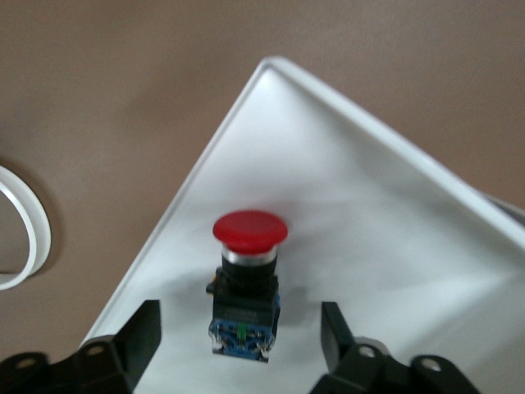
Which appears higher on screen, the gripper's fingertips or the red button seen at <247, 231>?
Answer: the red button seen at <247, 231>
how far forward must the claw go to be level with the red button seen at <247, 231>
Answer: 0.4 in
